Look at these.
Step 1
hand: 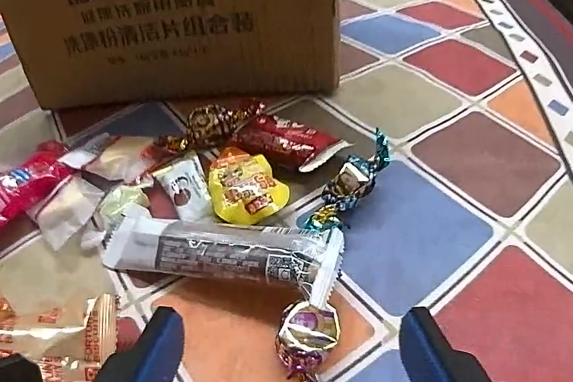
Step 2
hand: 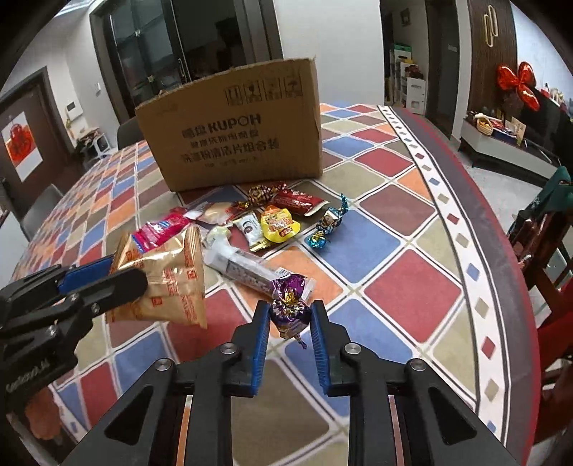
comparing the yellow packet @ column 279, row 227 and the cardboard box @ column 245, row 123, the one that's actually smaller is the yellow packet.
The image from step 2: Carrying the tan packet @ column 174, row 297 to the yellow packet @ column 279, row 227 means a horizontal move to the right in the frame.
